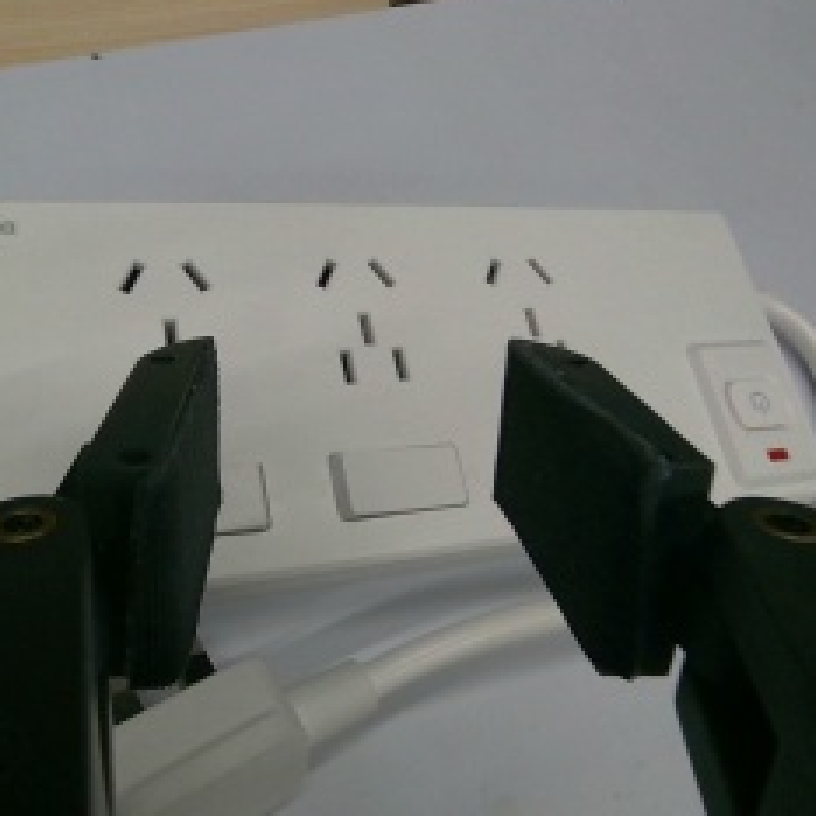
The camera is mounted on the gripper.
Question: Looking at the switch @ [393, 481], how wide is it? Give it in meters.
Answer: 0.013 meters

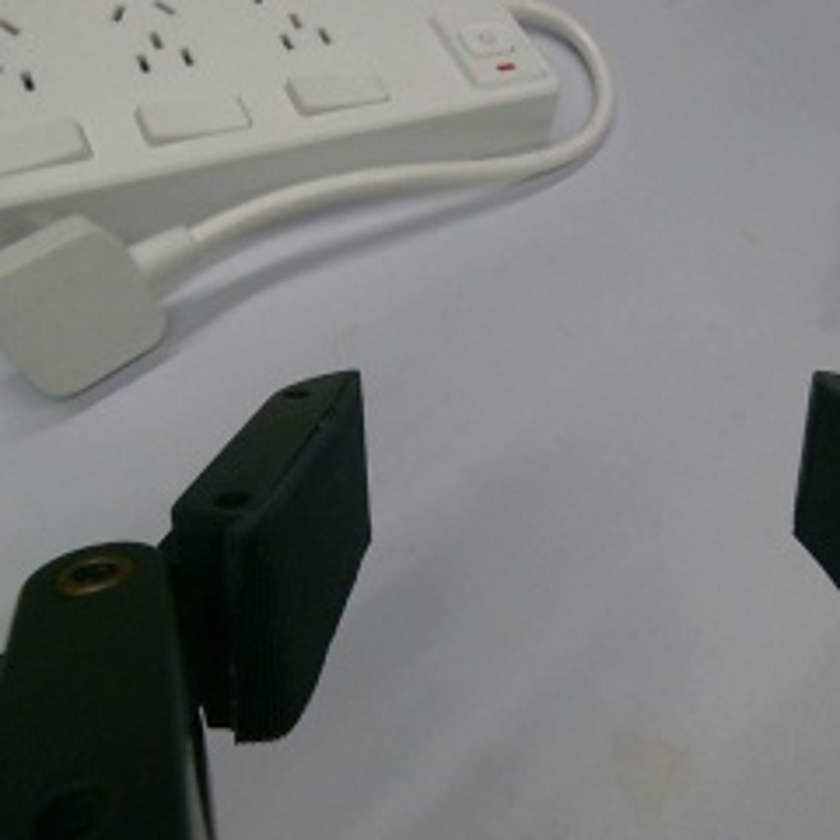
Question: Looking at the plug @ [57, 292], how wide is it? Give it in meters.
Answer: 0.036 meters

